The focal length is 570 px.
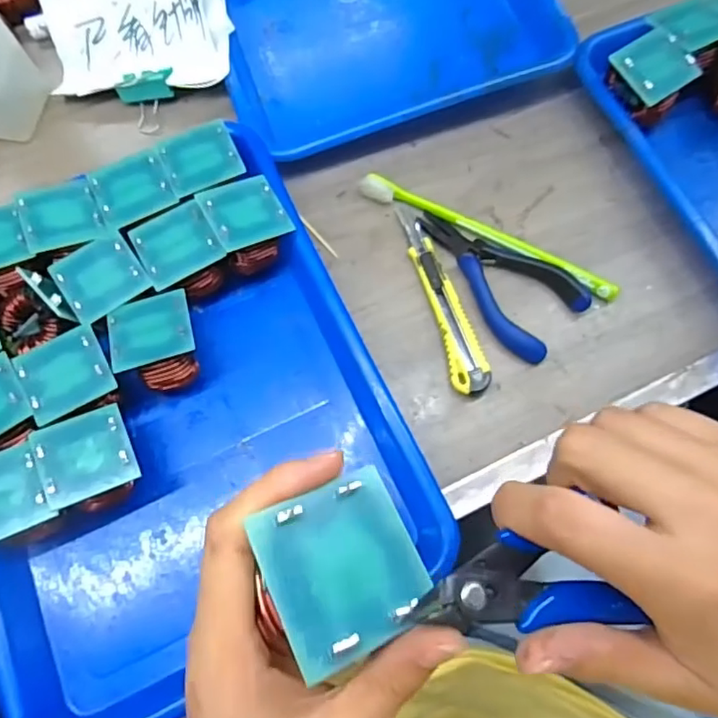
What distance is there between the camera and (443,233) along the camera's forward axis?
1.282 feet

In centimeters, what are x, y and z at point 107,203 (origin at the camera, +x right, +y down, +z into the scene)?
(-15.8, -9.8, 35.8)

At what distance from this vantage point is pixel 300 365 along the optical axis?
0.373 metres

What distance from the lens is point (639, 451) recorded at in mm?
174

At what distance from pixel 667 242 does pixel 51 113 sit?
472 mm

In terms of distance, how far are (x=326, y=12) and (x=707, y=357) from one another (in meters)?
0.394

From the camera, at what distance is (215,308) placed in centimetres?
38.3

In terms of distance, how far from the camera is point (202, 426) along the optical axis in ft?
1.176

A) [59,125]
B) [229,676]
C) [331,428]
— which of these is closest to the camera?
[229,676]

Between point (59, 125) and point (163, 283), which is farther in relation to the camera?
point (59, 125)

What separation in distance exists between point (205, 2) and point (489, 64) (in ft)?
0.706

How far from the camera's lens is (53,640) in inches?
12.46

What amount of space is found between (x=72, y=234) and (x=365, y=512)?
0.284 meters

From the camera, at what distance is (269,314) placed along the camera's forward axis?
384 mm

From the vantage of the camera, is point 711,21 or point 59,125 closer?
point 711,21

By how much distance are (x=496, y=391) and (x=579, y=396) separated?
0.052 metres

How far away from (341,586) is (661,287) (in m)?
0.332

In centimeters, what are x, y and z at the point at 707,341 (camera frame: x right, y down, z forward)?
(23.0, -1.1, 37.5)

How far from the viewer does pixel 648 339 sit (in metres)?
0.376

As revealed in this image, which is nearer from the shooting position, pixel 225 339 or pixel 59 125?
pixel 225 339

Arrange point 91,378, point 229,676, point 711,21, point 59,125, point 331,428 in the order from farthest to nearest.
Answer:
point 59,125
point 711,21
point 331,428
point 91,378
point 229,676

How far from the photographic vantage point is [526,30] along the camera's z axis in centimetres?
43.5

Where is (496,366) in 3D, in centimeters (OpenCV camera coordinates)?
(8.9, 0.5, 36.9)
